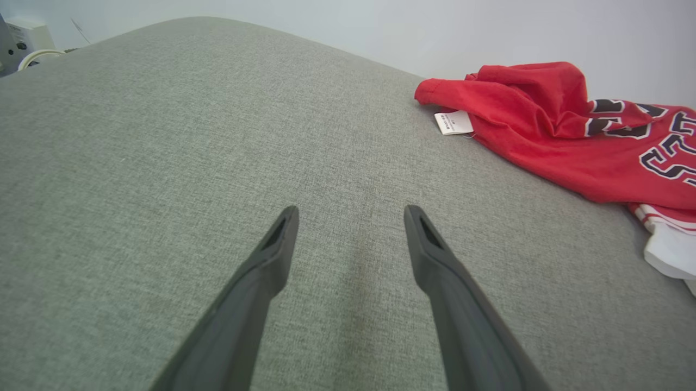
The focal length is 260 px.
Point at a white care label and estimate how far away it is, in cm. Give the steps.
Location: (453, 121)
Endpoints: (438, 125), (470, 121)
Apparent span = √((470 − 438)² + (125 − 121)²) = 32 px
Physical span ≈ 3.2 cm
Distance = focal length × physical span / apparent span = 260 × 3.2 / 32 = 26.0 cm
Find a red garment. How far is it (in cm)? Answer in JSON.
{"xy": [610, 147], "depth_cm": 23.8}
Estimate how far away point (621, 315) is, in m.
0.160
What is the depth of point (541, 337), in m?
0.141
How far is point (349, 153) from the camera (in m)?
0.194
